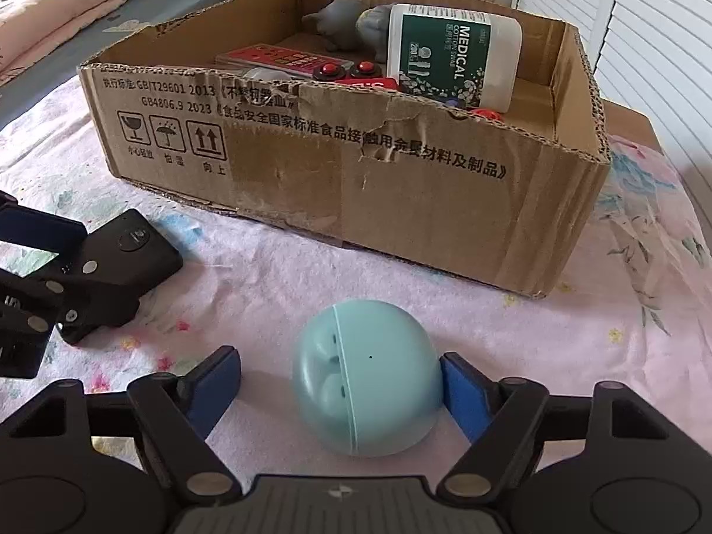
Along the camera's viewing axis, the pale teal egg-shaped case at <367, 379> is 12 cm out.
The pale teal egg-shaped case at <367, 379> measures 5 cm across.
